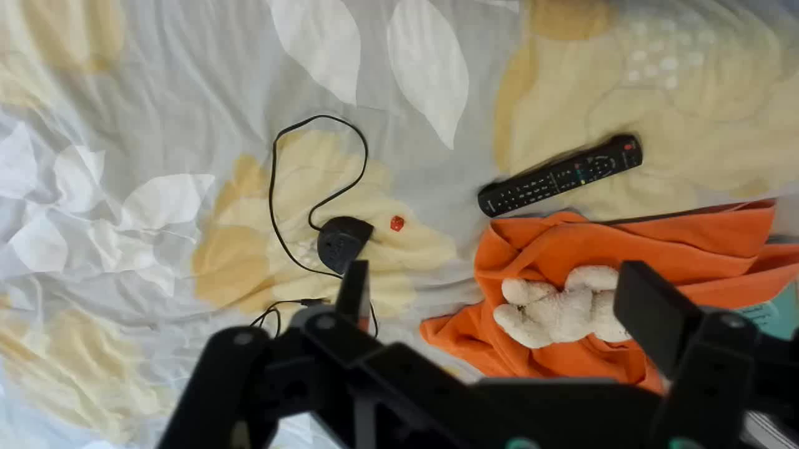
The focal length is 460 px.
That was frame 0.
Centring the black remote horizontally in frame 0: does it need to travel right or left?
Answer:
left
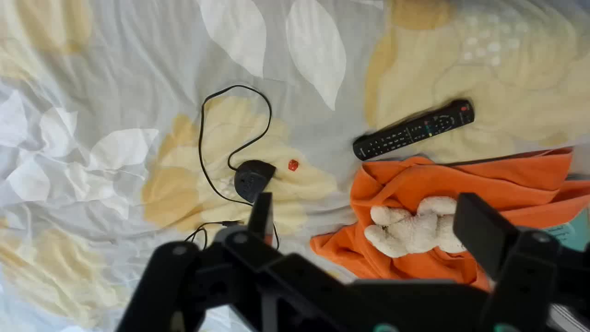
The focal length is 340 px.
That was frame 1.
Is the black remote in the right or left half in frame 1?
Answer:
right
